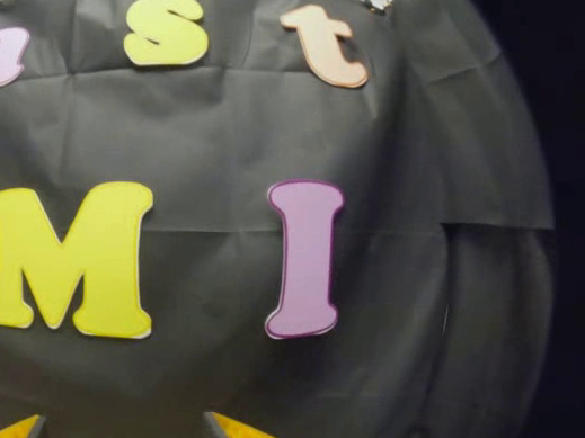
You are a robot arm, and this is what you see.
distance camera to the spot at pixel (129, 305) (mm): 567
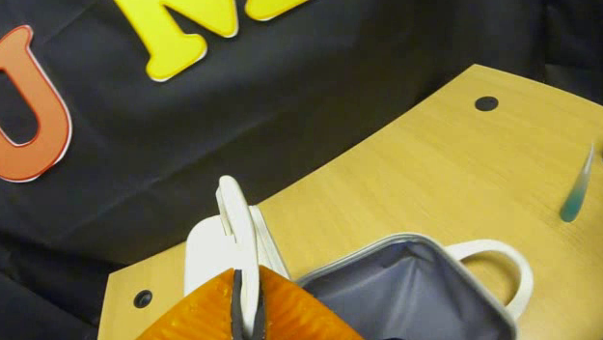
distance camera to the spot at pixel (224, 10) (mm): 380
